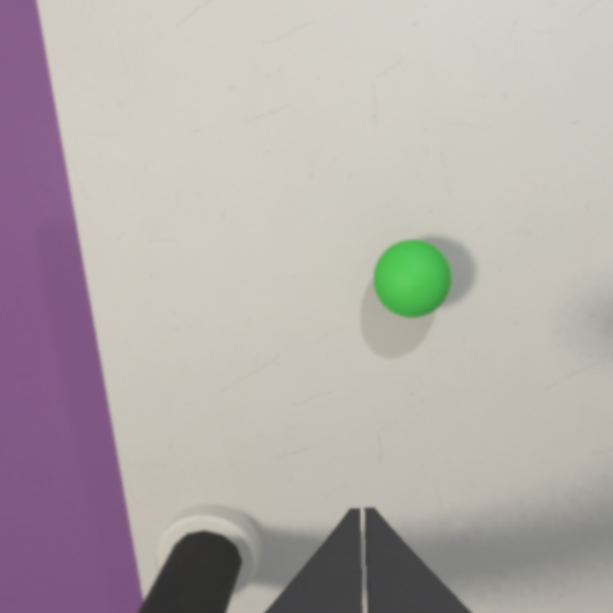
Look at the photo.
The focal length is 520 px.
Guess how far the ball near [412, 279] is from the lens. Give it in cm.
It's roughly 34.5 centimeters from the lens.
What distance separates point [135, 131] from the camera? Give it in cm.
The camera is 40.3 centimeters from point [135, 131].
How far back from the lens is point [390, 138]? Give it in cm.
Estimated at 37.9 centimeters.
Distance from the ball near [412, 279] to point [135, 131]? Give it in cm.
Around 23.0 centimeters.
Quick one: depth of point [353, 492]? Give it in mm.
It's roughly 452 millimeters from the lens.
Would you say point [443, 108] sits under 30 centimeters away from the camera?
No.
